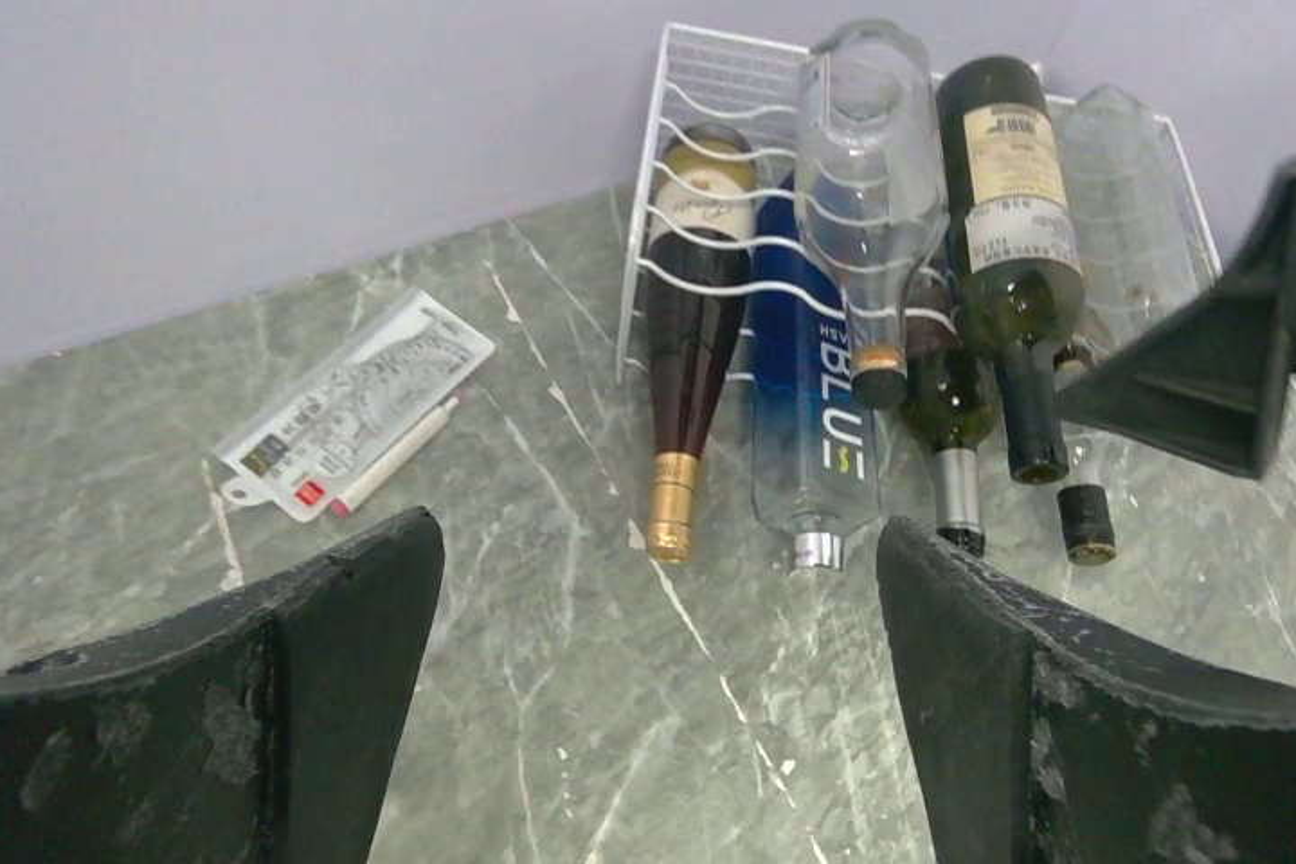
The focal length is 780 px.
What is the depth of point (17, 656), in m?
0.41
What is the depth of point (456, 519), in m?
0.49
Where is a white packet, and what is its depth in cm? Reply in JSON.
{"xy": [357, 405], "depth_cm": 51.2}
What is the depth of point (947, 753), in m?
0.11
